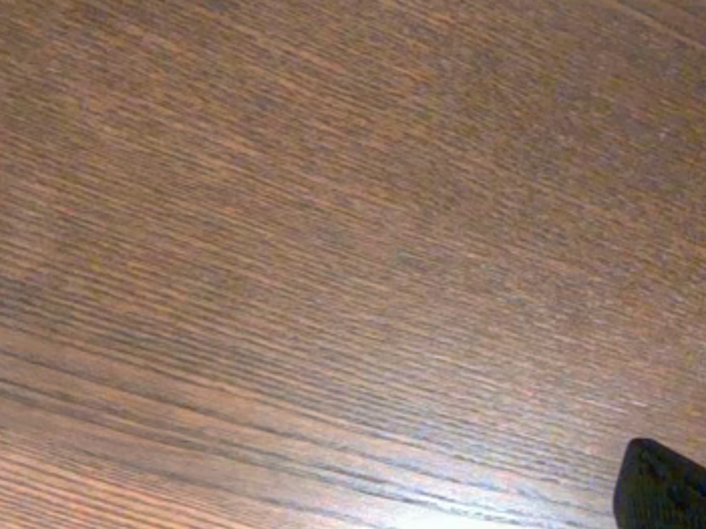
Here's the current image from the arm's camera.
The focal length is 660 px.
Looking at the point at (171, 129) and the point at (594, 495), the one further back is the point at (594, 495).
Measured in 3D, the distance from the point at (300, 330) to the point at (467, 435) is 60 mm.
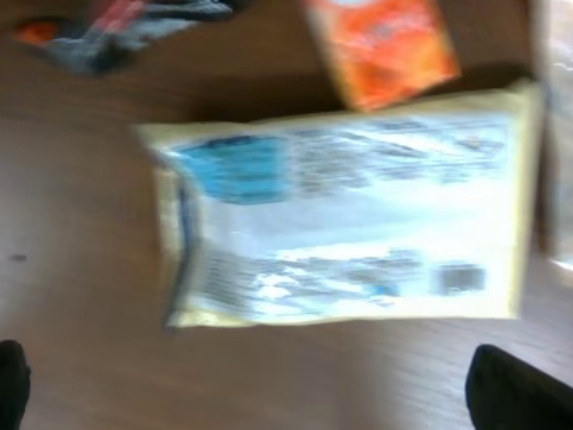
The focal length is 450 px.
Looking at the point at (158, 264) and the point at (537, 31), the one further back is the point at (158, 264).
Measured in 3D, the distance from the point at (254, 307) to the point at (563, 423) is 207 mm.
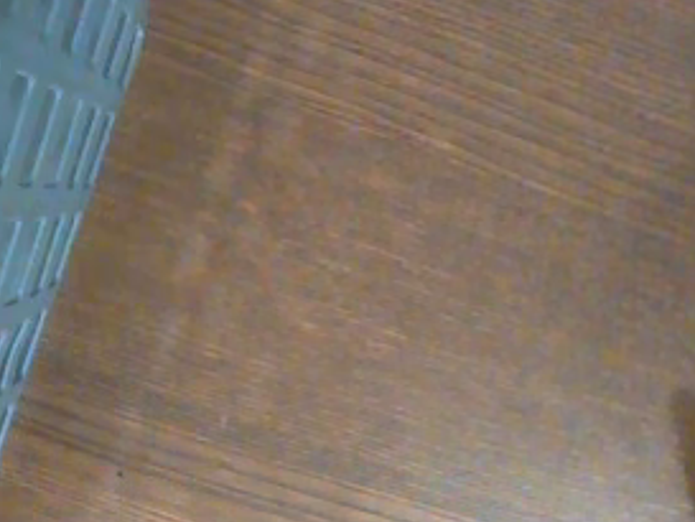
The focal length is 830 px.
Measured in 3D, the distance from the point at (406, 472) to the point at (118, 495) is 121 mm.
